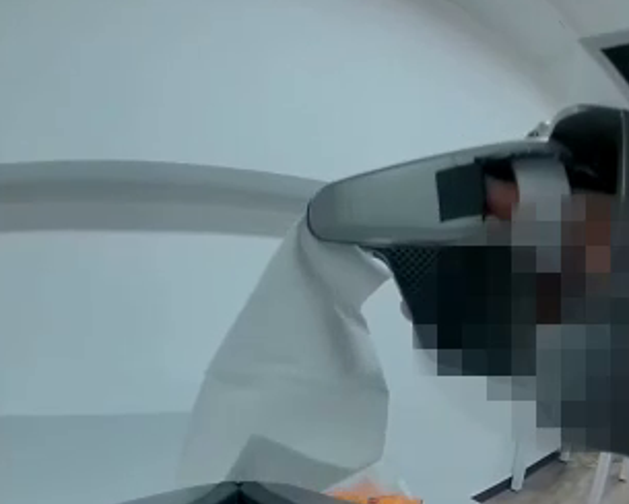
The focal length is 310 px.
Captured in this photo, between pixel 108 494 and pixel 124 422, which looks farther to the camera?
pixel 124 422

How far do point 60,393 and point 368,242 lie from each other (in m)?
0.989

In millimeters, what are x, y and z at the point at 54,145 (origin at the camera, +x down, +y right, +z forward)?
(-334, -668, 665)

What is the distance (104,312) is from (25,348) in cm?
27.2

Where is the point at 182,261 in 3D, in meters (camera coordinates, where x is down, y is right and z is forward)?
(0.017, -0.404, 0.910)

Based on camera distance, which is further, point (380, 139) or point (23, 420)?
point (380, 139)

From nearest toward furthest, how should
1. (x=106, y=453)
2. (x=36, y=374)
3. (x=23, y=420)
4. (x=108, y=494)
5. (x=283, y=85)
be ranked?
(x=108, y=494) < (x=106, y=453) < (x=23, y=420) < (x=36, y=374) < (x=283, y=85)

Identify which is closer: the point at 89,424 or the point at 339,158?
the point at 89,424

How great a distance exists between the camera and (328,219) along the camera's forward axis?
144 mm

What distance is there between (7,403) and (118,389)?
14.47 inches

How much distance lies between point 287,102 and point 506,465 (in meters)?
2.112

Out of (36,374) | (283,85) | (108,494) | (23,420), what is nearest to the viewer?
(108,494)

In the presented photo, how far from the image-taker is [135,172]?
81.4 cm

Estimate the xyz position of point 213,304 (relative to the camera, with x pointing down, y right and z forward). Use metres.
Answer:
(0.159, -0.313, 0.926)

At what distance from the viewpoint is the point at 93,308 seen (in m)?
0.751

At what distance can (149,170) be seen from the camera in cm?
82.0

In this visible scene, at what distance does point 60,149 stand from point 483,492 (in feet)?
7.741

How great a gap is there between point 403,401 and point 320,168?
0.943 m

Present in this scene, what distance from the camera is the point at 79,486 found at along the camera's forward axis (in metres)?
0.327

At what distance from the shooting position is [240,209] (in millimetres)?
1037

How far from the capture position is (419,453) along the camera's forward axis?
1184 millimetres

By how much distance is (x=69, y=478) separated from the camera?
0.342 meters

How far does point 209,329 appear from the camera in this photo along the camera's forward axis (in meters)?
0.902
